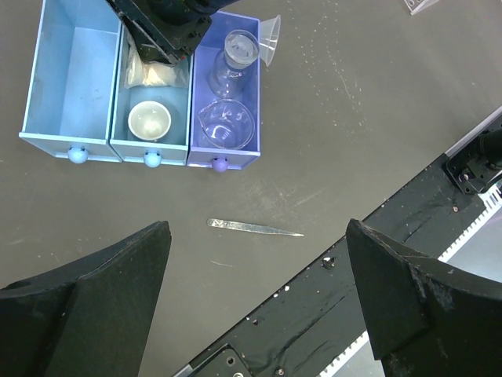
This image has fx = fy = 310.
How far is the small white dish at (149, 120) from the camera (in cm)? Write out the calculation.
Real size ≈ 4.5 cm
Opposite edges: (129, 116), (170, 125)
Apparent size = √((170 − 129)² + (125 − 116)²) = 42 px
Distance from the camera = focal length × real size / apparent size = 310 × 4.5 / 42 = 33.2 cm
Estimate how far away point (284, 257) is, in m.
0.399
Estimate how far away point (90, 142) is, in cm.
28.5
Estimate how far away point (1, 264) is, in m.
0.319
